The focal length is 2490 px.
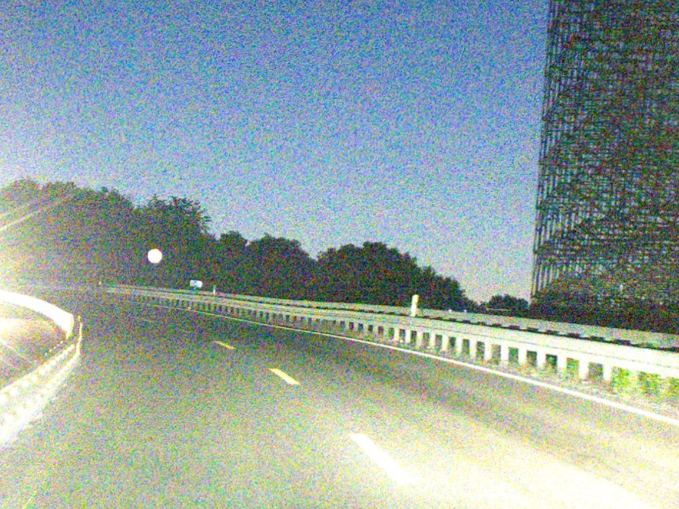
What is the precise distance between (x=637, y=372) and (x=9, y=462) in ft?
50.8

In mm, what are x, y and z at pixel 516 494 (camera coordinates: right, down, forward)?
(1276, 1711, 17895)

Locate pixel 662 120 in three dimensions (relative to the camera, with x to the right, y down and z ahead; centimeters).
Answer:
(1023, -421, 7926)

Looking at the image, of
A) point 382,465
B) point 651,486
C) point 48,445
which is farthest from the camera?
point 48,445

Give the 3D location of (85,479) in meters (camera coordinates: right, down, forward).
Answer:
(-1.91, 1.68, 18.61)

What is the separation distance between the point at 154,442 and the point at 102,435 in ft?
3.88

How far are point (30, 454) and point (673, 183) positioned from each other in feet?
179

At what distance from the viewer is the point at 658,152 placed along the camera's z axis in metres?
79.6

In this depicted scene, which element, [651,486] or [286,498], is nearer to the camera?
[286,498]

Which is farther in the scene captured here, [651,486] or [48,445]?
[48,445]

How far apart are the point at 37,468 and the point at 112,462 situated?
992 millimetres

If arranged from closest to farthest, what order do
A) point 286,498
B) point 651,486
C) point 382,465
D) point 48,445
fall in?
point 286,498 < point 651,486 < point 382,465 < point 48,445

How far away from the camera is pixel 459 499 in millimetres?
17259

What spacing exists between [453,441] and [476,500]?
6.36 meters

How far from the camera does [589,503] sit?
1732cm

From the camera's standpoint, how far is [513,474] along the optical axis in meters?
19.9

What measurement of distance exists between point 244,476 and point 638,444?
5.76m

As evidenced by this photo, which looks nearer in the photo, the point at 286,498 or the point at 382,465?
the point at 286,498

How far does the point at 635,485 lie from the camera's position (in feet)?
61.5

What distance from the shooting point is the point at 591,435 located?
987 inches

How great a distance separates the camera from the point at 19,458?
20354mm

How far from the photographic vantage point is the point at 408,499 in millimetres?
17313

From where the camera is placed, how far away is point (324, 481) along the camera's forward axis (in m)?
18.7
